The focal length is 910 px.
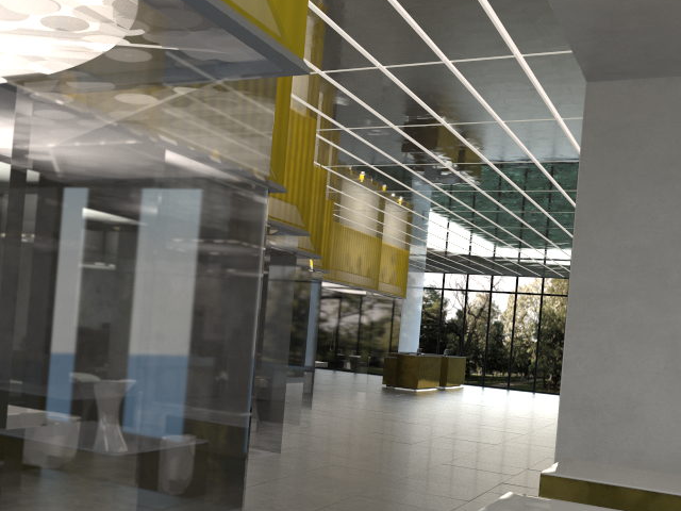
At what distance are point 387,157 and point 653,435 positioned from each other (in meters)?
9.83

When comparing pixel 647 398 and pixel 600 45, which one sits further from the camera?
pixel 647 398

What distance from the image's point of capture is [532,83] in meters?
14.0

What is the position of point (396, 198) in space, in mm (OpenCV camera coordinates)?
(1370, -1491, 25686)

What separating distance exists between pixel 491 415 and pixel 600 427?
64.5ft

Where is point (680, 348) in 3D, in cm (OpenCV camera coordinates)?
(356, 105, 1129)

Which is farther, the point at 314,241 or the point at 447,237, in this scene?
the point at 447,237

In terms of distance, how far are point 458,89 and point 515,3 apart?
3.62 meters

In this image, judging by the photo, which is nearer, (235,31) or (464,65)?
(235,31)

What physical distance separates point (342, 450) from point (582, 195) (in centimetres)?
768

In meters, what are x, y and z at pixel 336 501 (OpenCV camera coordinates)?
(-0.06, 3.22, 12.15)

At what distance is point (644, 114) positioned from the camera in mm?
11673

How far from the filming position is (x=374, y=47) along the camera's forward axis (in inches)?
489

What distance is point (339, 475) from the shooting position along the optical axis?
1449cm

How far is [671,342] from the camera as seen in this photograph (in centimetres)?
1132

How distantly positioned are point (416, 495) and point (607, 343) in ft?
11.9

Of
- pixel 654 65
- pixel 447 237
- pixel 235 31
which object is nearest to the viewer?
pixel 235 31

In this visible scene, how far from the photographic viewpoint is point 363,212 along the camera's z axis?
2890cm

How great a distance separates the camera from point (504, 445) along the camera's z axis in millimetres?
21949

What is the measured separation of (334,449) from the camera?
17560 millimetres

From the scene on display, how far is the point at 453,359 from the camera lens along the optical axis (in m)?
47.0

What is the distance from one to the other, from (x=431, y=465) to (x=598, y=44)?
8777 mm

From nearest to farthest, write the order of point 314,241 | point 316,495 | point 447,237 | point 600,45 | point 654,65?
1. point 600,45
2. point 654,65
3. point 316,495
4. point 314,241
5. point 447,237
